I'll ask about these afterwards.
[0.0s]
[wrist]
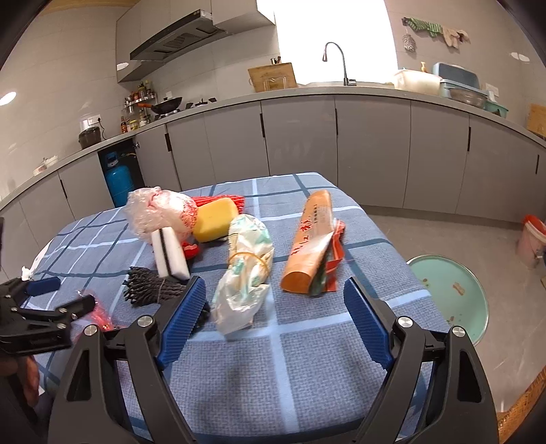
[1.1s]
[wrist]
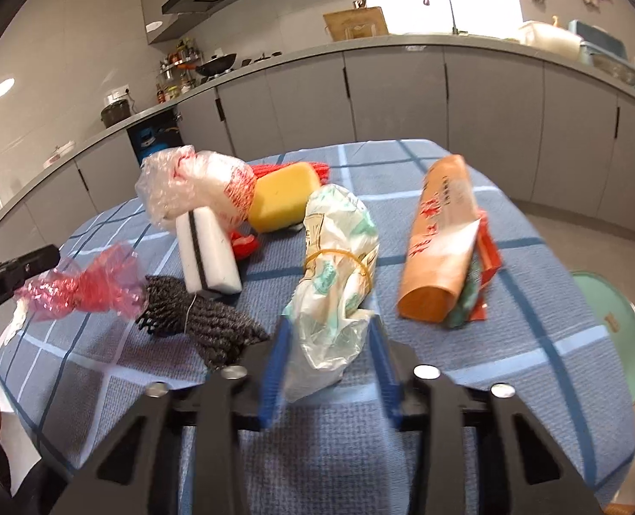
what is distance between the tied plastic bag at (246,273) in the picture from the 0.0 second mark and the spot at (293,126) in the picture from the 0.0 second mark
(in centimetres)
110.8
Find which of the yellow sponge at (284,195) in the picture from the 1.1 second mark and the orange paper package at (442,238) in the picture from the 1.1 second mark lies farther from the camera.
yellow sponge
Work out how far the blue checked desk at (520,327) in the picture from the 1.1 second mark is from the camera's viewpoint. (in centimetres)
12.5
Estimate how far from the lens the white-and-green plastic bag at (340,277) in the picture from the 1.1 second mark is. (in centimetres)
13.0
